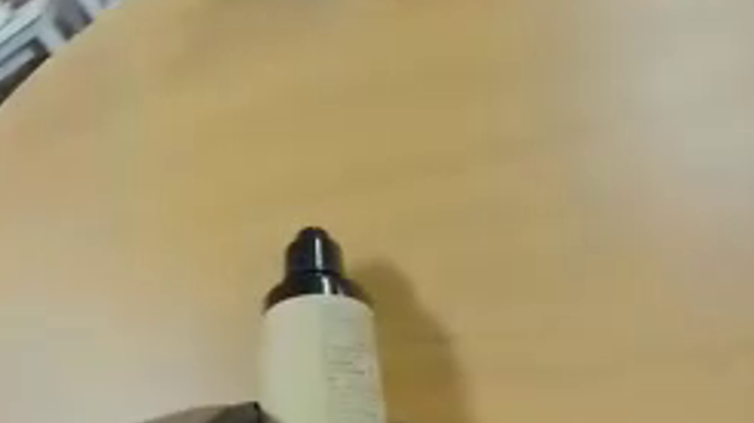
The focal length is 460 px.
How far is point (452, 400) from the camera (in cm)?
11.6
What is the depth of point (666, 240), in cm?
12.2
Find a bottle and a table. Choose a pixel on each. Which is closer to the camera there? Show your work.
Bottle: pixel (323, 378), depth ≈ 10.6 cm
Table: pixel (709, 157), depth ≈ 13.4 cm
Comparison: 10.6 < 13.4
Closer to the camera: bottle
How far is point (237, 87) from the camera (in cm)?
29.8
